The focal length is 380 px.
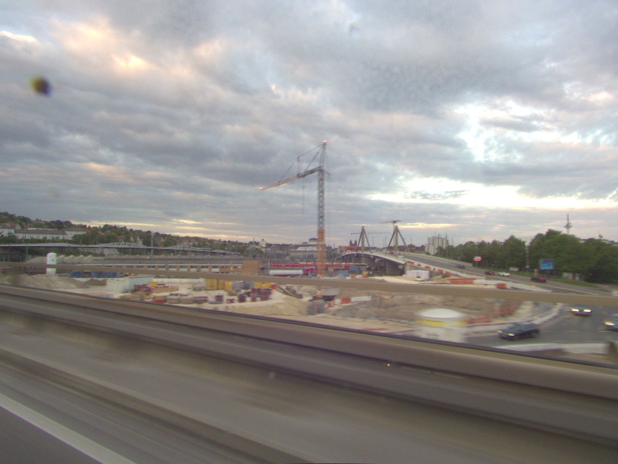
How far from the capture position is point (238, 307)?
6141 cm

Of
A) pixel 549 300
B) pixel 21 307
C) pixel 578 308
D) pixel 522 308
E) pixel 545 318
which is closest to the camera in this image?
pixel 21 307

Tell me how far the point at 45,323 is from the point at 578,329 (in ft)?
175

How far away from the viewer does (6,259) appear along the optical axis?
7.21 m

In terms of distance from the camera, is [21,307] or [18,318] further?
[18,318]

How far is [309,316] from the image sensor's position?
202 feet

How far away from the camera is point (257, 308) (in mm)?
62288

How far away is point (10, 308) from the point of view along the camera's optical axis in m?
6.71

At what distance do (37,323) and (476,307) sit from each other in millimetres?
82977

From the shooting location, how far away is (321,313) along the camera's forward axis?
63224 mm

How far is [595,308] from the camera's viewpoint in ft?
185

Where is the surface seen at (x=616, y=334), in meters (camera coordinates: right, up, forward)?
(35.53, -11.37, 41.85)

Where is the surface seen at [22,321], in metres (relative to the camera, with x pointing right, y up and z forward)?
(-4.60, -1.39, 6.32)

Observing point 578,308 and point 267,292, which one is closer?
point 578,308

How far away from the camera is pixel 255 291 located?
6630cm

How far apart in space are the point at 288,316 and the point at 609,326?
142ft

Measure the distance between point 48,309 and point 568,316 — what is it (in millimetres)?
62586

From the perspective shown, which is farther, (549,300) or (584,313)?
(549,300)

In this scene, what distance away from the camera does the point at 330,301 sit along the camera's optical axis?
79.5m

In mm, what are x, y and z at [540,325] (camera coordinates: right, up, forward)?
(28762, -11244, 45622)

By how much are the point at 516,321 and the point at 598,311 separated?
2086 centimetres

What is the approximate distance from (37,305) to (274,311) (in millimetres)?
58871

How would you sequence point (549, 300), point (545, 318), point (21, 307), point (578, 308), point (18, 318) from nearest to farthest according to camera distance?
point (21, 307)
point (18, 318)
point (545, 318)
point (578, 308)
point (549, 300)
